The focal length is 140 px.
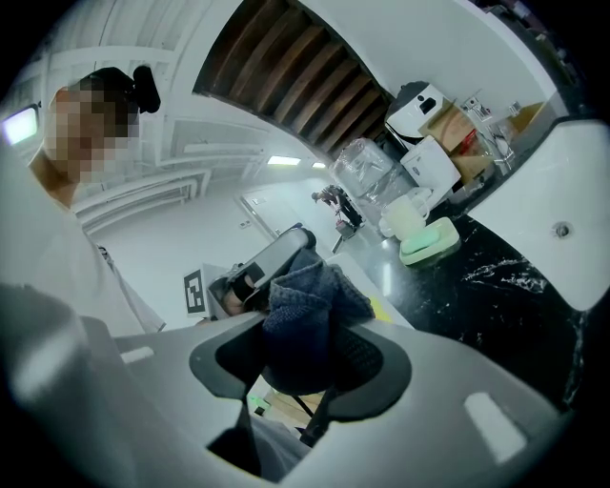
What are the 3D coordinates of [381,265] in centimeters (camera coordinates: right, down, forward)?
(20.3, 6.5, 34.1)

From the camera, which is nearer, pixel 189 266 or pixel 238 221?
pixel 189 266

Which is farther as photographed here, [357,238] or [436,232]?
[357,238]

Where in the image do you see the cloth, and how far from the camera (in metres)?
(306, 306), 0.074 metres

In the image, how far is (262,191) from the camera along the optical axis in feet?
8.808

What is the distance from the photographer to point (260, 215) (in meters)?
2.307

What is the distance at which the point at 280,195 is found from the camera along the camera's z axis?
2956 mm

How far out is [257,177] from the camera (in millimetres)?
2831

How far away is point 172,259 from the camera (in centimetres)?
126.8

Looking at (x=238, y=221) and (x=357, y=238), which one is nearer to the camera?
(x=238, y=221)

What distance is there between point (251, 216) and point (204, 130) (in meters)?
1.401

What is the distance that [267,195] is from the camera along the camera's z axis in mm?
2693

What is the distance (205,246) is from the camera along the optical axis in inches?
62.18

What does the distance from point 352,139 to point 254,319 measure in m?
2.529

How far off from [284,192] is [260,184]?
1.855ft

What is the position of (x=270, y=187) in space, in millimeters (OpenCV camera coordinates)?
(-681, -1112, 2901)

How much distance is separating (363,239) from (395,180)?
2183mm

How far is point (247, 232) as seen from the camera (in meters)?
2.049
